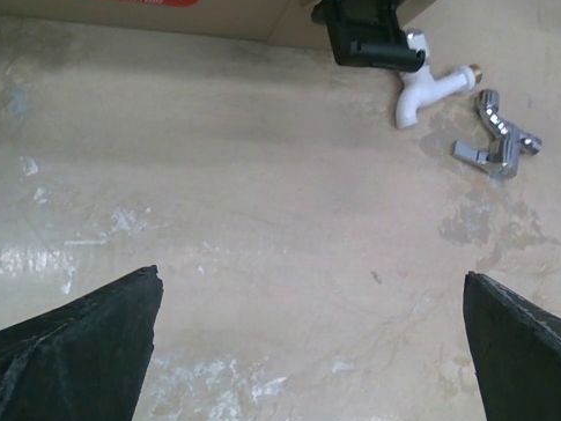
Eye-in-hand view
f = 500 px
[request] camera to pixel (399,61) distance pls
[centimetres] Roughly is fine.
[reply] roughly 29 centimeters
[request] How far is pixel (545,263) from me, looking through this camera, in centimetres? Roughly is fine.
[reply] roughly 48 centimeters
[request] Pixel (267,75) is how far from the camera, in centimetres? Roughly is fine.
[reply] roughly 43 centimeters
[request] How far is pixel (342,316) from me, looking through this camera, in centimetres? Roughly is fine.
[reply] roughly 41 centimeters
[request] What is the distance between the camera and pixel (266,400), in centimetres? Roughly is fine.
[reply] roughly 38 centimeters
